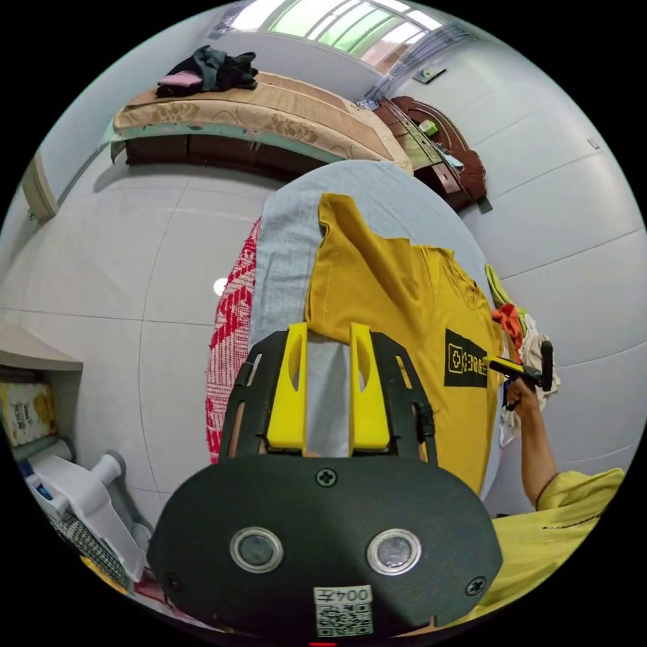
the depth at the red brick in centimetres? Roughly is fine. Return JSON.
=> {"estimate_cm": null}
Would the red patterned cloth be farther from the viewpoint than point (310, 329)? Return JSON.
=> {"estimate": false}
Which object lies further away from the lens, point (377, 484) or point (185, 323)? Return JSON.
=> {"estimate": "point (185, 323)"}
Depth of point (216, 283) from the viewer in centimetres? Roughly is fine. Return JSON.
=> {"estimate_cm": 86}
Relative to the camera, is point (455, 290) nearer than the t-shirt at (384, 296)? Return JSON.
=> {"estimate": false}
